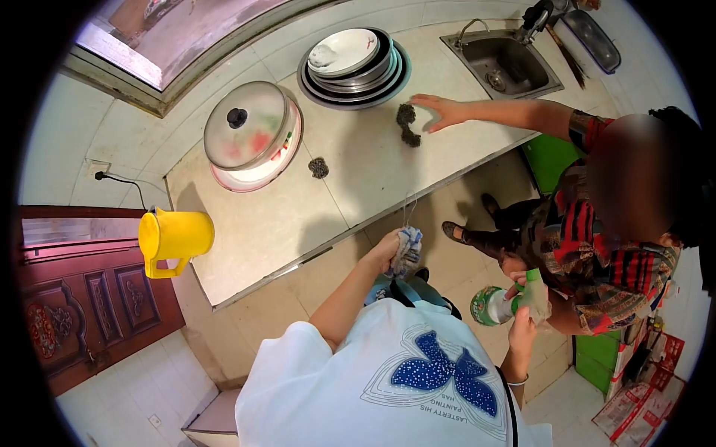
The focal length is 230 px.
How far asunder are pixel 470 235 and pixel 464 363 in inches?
43.65

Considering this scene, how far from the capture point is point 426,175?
62.9 cm

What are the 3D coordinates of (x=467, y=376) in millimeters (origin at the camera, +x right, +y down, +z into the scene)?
(127, 177, 235)

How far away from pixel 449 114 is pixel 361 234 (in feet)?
3.312

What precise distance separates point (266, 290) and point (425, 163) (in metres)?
1.344

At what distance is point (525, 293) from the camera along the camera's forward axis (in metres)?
0.252

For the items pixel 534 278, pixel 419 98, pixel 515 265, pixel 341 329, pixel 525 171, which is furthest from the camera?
pixel 525 171

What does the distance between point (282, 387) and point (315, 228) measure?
0.492m

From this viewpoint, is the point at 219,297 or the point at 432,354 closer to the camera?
the point at 432,354

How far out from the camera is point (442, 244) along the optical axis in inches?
54.71

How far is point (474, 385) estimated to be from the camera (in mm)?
220

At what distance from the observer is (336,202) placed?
0.642m

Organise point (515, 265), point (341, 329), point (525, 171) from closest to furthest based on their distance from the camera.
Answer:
point (341, 329) → point (515, 265) → point (525, 171)

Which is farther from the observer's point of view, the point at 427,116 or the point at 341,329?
the point at 427,116

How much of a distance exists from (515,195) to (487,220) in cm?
27.9

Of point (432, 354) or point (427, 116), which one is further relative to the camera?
point (427, 116)

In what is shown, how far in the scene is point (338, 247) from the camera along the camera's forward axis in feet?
4.737

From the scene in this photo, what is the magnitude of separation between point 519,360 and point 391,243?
1.129 feet

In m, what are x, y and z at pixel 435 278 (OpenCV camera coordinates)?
(0.432, 0.261, 1.408)

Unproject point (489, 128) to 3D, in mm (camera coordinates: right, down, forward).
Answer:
(404, -362, 620)

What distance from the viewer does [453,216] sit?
1.379 meters

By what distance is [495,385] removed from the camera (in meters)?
0.223

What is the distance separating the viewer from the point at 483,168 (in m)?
1.350
